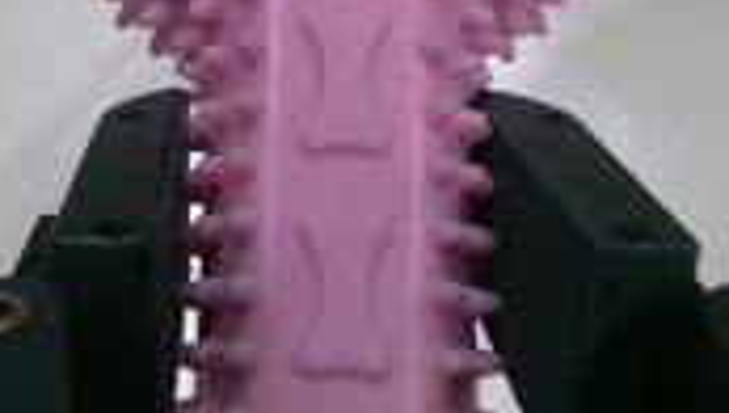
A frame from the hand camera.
additional distance point [65, 23] beyond point [31, 343] (cm): 19.1
camera depth of point [124, 162] (cm): 8.0
3D dist point [124, 162] to point [65, 23] (cm): 19.1
camera range to point [461, 339] (cm): 7.9
Euclidean distance point [461, 339] to point [94, 292] (cm): 3.1
